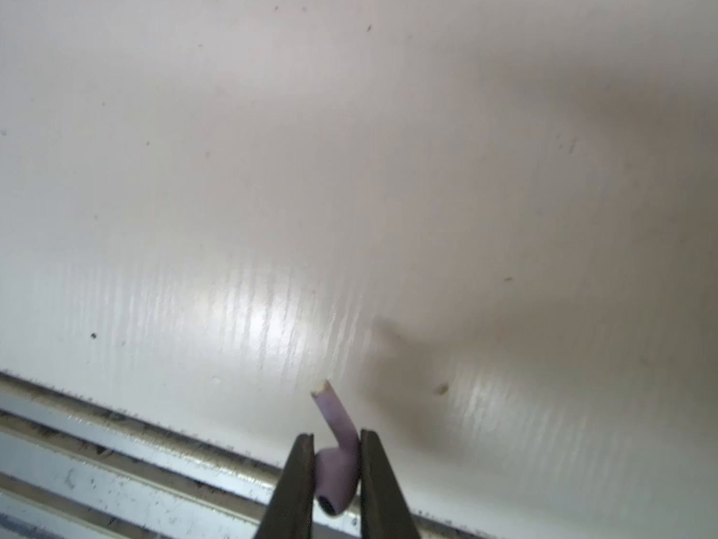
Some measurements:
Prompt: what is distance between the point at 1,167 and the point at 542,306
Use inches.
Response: Estimated: 8.8 inches.

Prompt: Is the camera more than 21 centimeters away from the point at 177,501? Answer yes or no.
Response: No.

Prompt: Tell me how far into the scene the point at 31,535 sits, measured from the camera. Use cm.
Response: Somewhere near 14.4 centimeters.

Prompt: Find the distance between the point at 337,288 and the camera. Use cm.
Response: The camera is 12.2 centimeters from the point at 337,288.

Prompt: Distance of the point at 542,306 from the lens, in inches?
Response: Roughly 4.6 inches from the viewpoint.

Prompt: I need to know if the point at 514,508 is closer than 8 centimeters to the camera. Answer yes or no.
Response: No.

